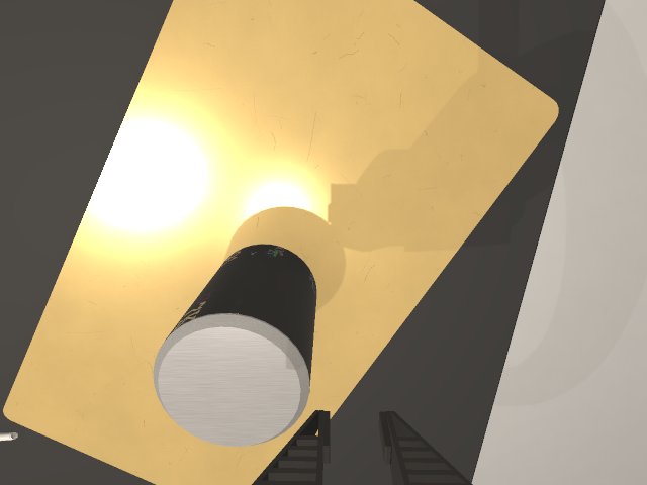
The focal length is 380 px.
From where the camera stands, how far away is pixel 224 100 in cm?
24.2

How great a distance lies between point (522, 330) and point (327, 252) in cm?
96.8

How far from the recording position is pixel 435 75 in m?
0.235

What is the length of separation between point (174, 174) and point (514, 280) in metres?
0.250

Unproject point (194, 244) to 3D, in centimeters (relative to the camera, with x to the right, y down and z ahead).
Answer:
(-9.2, 0.1, 27.1)

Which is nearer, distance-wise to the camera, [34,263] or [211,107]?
[211,107]

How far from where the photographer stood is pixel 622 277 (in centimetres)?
98.9

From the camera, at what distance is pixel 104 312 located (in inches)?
11.38

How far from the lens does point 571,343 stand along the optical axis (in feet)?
3.443

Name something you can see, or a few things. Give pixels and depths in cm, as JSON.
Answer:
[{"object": "can", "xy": [243, 351], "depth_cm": 17.0}]

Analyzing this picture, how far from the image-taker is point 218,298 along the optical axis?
7.30 inches

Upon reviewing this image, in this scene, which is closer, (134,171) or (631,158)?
(134,171)

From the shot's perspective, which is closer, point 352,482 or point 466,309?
point 466,309

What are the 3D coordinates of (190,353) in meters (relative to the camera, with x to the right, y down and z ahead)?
(-0.059, 0.049, 0.171)

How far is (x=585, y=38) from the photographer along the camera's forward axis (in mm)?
229

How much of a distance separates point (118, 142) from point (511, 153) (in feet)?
0.843

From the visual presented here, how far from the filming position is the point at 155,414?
0.317 metres

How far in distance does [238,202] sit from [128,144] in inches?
3.12
